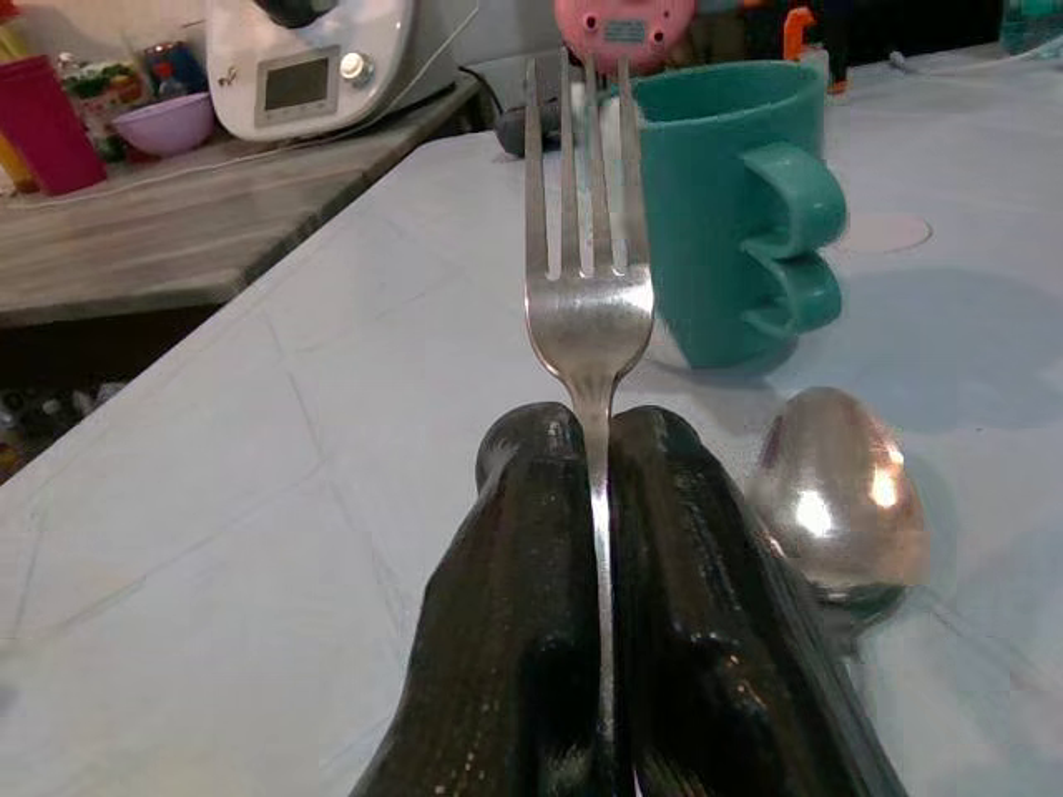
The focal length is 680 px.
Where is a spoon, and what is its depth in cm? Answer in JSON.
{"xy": [832, 492], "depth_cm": 16.1}
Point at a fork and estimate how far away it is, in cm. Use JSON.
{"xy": [592, 322], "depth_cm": 11.7}
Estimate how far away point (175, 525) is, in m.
0.24
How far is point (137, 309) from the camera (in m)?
0.50
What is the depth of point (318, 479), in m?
0.25
